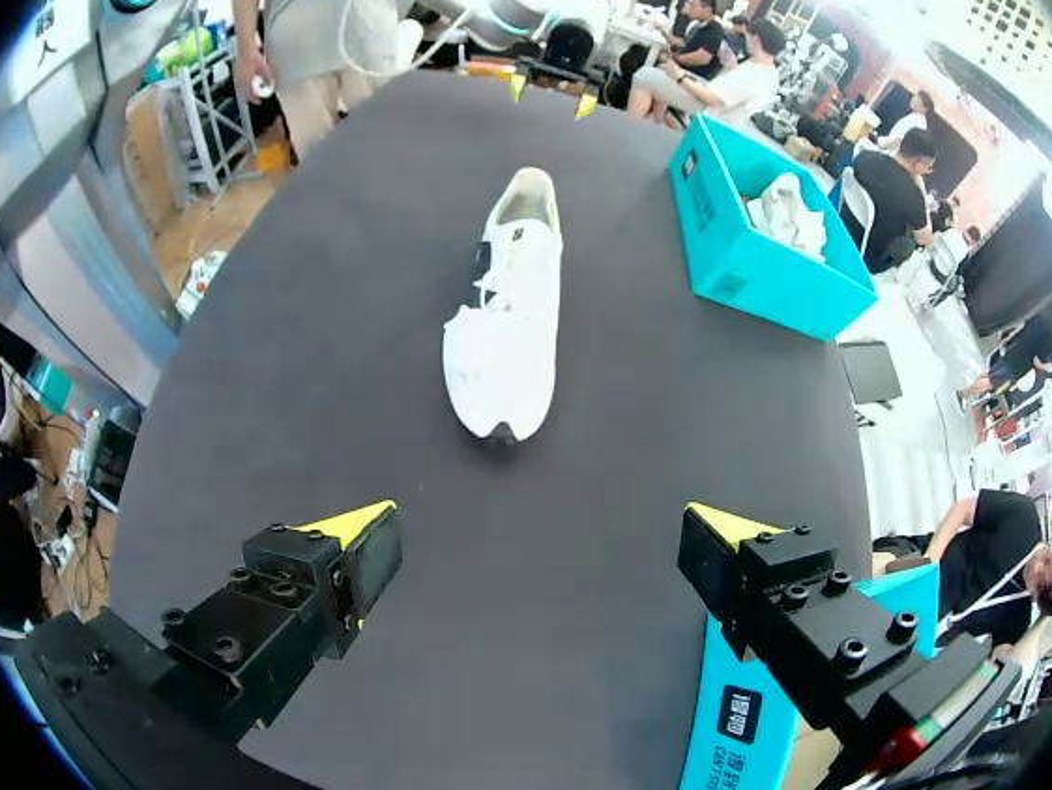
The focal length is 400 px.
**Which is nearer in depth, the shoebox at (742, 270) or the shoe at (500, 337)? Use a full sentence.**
Looking at the shoebox at (742, 270) and the shoe at (500, 337), the camera sits closer to the shoe.

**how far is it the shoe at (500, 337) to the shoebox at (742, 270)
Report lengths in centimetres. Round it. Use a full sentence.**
The shoe at (500, 337) and the shoebox at (742, 270) are 35cm apart.

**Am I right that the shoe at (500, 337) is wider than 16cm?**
No.

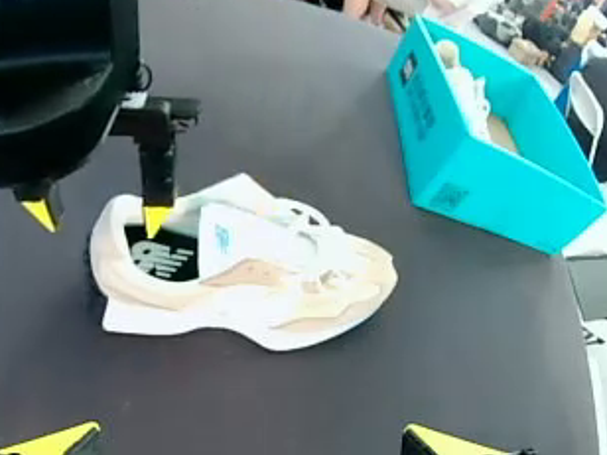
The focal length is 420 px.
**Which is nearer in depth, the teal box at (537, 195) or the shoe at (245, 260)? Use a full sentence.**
Looking at the teal box at (537, 195) and the shoe at (245, 260), the camera sits closer to the shoe.

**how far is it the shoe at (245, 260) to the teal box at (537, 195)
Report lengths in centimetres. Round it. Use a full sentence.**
The shoe at (245, 260) and the teal box at (537, 195) are 43cm apart.

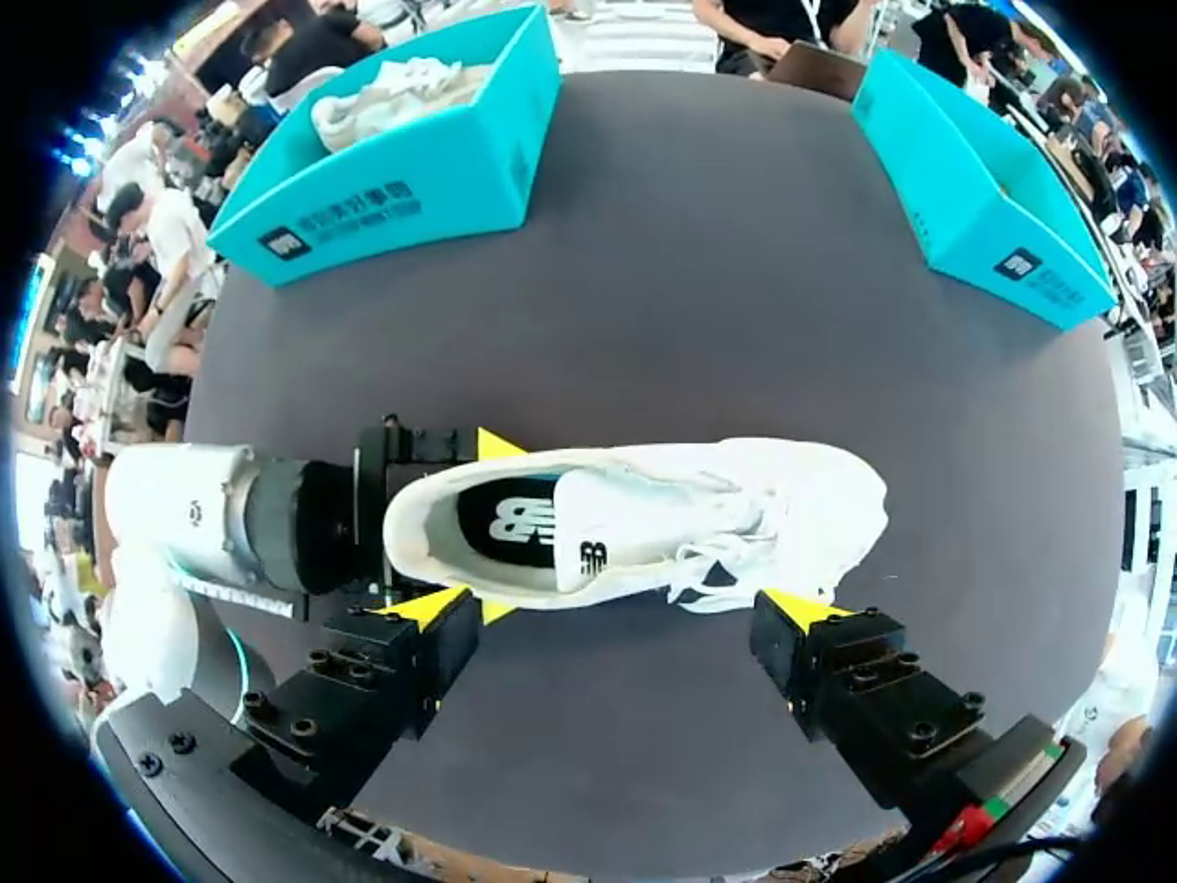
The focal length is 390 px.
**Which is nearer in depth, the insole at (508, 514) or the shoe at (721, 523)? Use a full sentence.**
Looking at the insole at (508, 514) and the shoe at (721, 523), the camera sits closer to the shoe.

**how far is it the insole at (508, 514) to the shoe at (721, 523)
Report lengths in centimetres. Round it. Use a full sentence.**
The insole at (508, 514) and the shoe at (721, 523) are 12cm apart.

